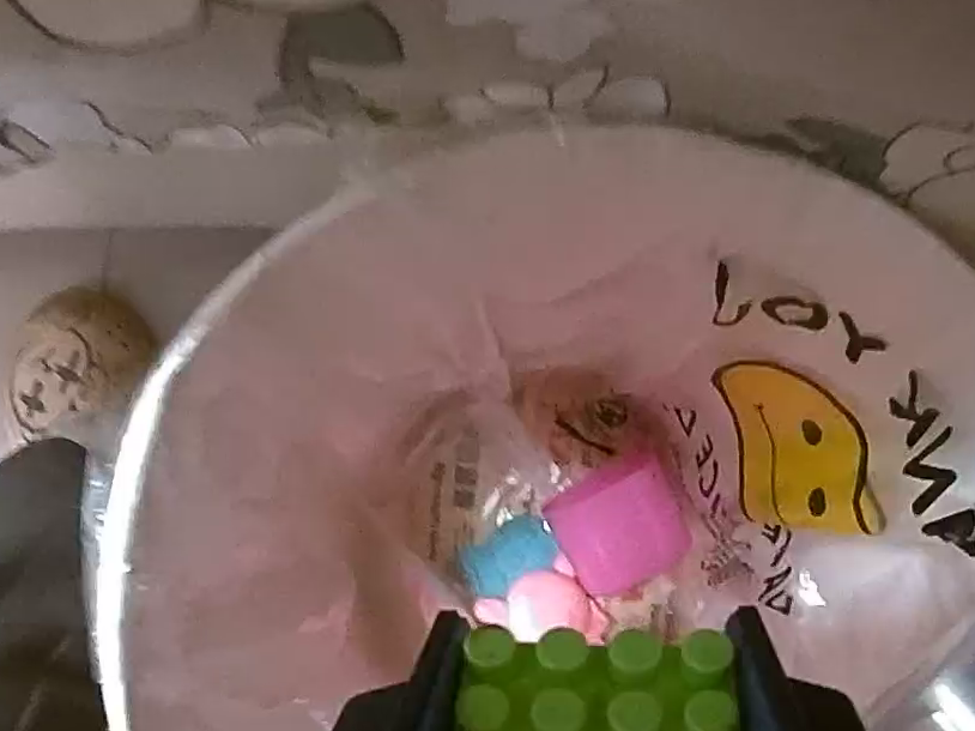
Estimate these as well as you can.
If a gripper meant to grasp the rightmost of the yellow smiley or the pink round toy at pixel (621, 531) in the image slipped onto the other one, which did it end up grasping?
The pink round toy.
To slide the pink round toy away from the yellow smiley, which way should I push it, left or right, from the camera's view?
Left.
